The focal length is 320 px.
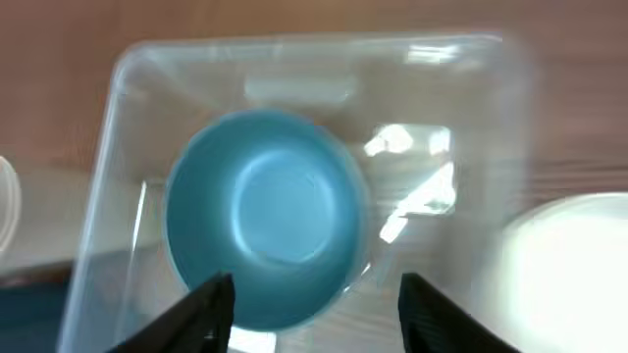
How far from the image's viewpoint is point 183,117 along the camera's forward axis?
0.29 meters

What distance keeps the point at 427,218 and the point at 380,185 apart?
0.165 feet

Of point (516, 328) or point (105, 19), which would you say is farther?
point (105, 19)

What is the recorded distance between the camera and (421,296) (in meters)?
0.07

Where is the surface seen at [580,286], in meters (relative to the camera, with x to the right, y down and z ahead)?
(0.206, 0.086, 0.242)

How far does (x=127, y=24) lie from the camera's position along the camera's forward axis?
0.43m

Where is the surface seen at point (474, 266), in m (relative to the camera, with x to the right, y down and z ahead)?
(0.137, 0.076, 0.266)

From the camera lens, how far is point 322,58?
231 mm

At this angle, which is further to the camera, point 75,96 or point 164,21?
point 75,96

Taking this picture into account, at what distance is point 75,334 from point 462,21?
41.0 centimetres

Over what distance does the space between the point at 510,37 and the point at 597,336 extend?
0.25 metres

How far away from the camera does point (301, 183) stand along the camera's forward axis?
0.943 ft

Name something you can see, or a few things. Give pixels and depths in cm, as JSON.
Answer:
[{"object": "blue bowl", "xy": [265, 216], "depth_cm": 29.5}]

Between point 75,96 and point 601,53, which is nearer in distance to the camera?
point 601,53

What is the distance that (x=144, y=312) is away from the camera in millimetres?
278

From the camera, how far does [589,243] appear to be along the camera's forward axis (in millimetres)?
243

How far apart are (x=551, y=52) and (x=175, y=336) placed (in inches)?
13.53

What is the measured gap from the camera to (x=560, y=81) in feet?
0.88
